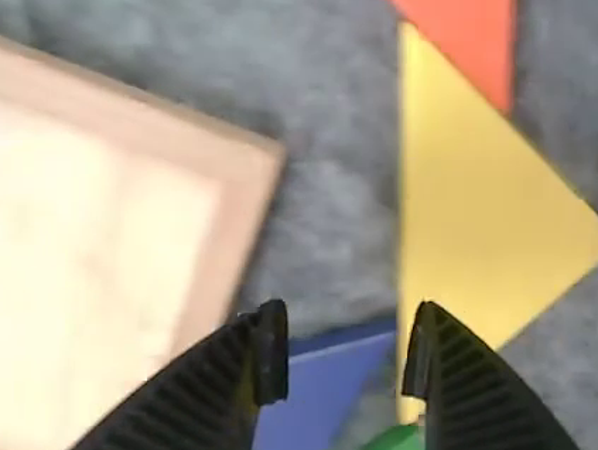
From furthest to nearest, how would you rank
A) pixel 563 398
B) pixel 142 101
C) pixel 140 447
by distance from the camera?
1. pixel 563 398
2. pixel 142 101
3. pixel 140 447

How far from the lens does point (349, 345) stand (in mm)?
158

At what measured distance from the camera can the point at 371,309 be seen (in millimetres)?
162

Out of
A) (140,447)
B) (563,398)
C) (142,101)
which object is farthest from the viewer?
(563,398)

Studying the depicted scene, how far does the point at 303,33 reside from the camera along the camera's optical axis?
13.8 centimetres

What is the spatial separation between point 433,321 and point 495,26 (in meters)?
0.063

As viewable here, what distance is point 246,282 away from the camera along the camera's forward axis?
0.161 m

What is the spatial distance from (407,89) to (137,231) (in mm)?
70

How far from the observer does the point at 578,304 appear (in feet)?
0.528

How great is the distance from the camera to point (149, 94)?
143 mm

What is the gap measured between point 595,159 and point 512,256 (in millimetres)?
29

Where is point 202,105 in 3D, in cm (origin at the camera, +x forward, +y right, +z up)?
(14.5, -2.2, 2.7)

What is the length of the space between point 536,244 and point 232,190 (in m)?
0.072

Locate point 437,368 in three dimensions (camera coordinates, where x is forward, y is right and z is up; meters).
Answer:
(0.105, 0.023, -0.024)

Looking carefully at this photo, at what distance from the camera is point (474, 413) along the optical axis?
0.095 m

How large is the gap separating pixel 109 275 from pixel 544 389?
117mm

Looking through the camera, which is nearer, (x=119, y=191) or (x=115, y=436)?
(x=115, y=436)

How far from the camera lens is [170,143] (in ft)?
0.454

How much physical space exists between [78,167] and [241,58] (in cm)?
4.4

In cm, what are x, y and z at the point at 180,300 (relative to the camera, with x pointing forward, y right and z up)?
(15.7, -2.9, -1.8)

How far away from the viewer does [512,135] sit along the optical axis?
140 mm

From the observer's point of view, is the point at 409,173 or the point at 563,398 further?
the point at 563,398

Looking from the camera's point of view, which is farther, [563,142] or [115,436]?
[563,142]
